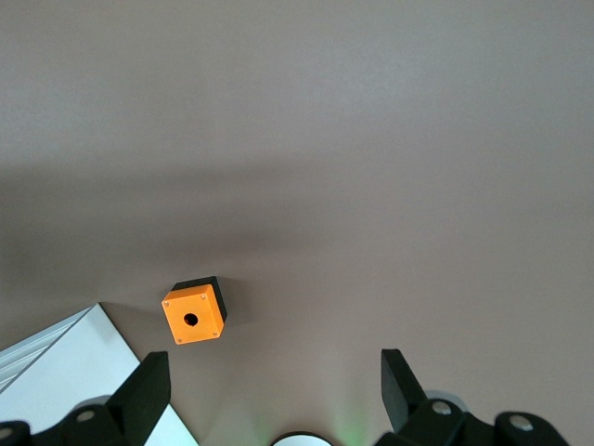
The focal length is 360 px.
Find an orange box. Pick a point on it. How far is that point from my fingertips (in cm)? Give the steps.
Where the fingertips would meet: pixel (275, 355), depth ≈ 16.4 cm
Orange box: pixel (195, 308), depth ≈ 53.9 cm
Forward = object depth - fingertip depth = 53.9 - 16.4 = 37.5 cm
Right of the fingertips ≈ -14.5 cm
Down from the fingertips ≈ 6.7 cm
Straight-line distance = √(forward² + right² + down²) = √(37.5² + (-14.5)² + 6.7²) = 40.8 cm
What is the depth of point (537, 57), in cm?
48.8
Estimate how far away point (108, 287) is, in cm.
60.0
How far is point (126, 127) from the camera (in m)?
0.526
